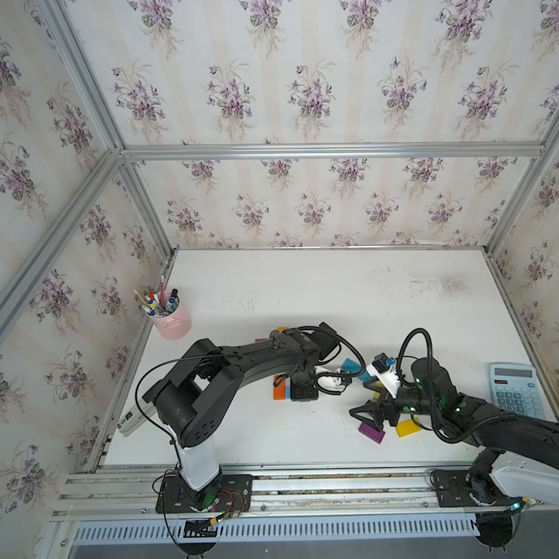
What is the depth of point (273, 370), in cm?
59.2
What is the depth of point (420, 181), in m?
1.10
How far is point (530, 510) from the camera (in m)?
0.72
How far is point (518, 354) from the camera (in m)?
0.98
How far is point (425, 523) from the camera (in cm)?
71.9
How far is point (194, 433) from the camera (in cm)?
46.3
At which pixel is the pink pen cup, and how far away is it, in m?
(176, 324), 0.949 m
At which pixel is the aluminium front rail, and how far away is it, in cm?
(276, 489), 76.4 cm
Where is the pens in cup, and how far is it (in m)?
(162, 303), 0.970 m
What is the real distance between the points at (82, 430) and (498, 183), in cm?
135.6
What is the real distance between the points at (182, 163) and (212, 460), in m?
0.82
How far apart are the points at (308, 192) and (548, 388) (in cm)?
91.8
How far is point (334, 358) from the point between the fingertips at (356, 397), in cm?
11.1
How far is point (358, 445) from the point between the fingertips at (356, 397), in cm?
12.2
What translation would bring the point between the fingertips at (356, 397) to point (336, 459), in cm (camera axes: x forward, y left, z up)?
-1.0, 4.8, -14.2
